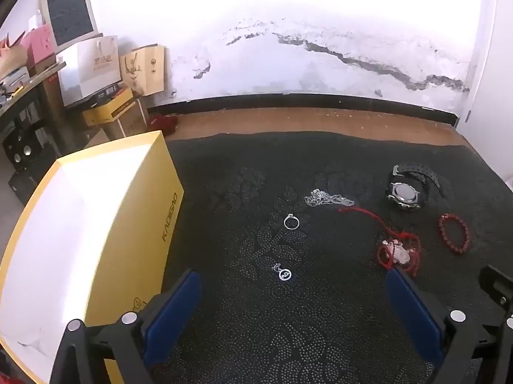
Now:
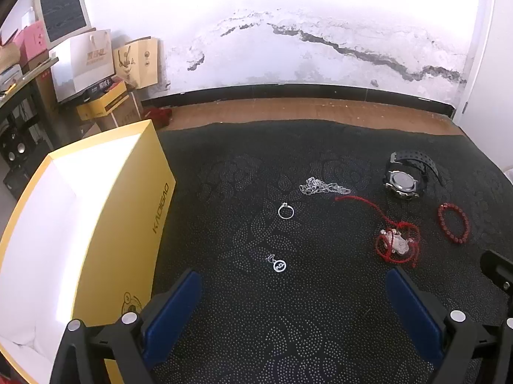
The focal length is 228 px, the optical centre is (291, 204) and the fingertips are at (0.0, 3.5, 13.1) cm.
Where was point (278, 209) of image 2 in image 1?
[284, 220]
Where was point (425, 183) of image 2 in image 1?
[426, 195]
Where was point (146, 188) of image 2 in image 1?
[156, 198]
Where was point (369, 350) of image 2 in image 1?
[370, 356]
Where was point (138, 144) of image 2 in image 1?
[148, 155]
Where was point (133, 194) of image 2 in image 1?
[143, 203]
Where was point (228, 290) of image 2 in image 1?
[235, 297]
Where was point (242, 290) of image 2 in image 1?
[249, 297]
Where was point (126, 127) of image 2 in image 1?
[136, 137]
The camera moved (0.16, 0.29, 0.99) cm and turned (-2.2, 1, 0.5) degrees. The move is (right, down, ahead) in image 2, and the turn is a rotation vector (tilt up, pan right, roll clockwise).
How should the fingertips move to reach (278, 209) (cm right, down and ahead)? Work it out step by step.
Match in image 1: (284, 220)
Lens distortion: small
With the camera's turn undone = (284, 220) rotated by (2.2, -1, -0.5) degrees = (280, 211)
Parallax in x = 280 - 278 = 2 px, too small to triangulate
Estimated depth: about 27.2 cm
Right of the camera = (x - centre x) * depth / focal length = (278 - 291) * 27.2 / 228 = -1.6 cm
Down from the camera = (y - centre y) * depth / focal length = (209 - 204) * 27.2 / 228 = 0.6 cm
Offset = (right, down, depth) - fingertips = (-1.6, 0.6, 27.2) - (0.0, 3.5, 13.1) = (-1.6, -2.9, 14.1) cm
Between the fingers? no
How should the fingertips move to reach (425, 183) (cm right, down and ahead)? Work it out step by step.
Match in image 1: (426, 195)
Lens distortion: too large to triangulate
Estimated depth: about 26.4 cm
Right of the camera: about 17.8 cm
Down from the camera: about -2.7 cm
Offset = (right, down, depth) - fingertips = (17.8, -2.7, 26.4) - (0.0, 3.5, 13.1) = (17.8, -6.2, 13.3) cm
Between the fingers? no
